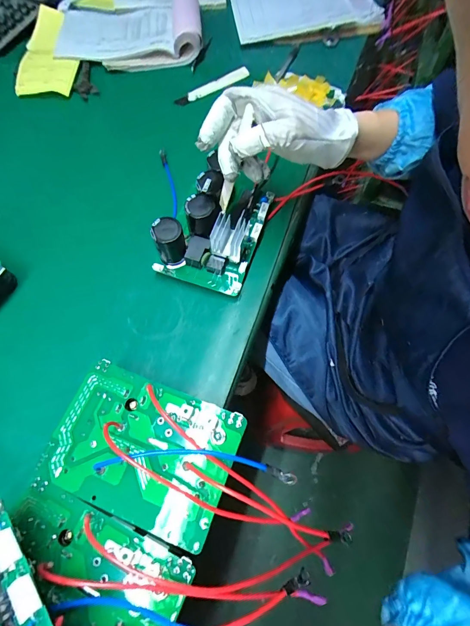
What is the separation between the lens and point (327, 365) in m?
0.459

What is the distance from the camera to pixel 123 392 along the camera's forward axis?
31.2 centimetres

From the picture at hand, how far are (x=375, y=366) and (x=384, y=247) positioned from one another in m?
0.172

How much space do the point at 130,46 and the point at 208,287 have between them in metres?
0.468

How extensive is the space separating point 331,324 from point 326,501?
2.305 feet

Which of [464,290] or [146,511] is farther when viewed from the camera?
[146,511]

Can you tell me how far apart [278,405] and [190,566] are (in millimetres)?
443

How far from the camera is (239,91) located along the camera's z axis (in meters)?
0.301

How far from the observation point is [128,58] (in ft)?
1.849

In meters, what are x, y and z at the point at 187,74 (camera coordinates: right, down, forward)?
(-0.085, -0.432, 0.601)

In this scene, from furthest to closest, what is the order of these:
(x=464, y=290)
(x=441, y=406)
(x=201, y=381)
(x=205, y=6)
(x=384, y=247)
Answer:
(x=205, y=6)
(x=384, y=247)
(x=201, y=381)
(x=441, y=406)
(x=464, y=290)

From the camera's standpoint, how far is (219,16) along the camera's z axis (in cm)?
63.2

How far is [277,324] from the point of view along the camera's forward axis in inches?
18.86

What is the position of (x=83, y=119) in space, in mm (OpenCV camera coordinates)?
(-282, -361, 621)

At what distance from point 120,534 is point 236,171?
1.103 ft

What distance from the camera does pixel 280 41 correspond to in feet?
1.887

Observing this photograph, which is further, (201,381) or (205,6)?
(205,6)

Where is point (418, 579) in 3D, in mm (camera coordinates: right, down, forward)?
(137, 200, 250)

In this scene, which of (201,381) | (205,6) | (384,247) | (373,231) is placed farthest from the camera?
(205,6)

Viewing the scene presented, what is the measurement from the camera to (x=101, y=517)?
273 millimetres

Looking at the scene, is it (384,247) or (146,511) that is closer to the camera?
(146,511)

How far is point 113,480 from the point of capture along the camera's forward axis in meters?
0.281

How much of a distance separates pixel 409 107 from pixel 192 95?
31.8cm
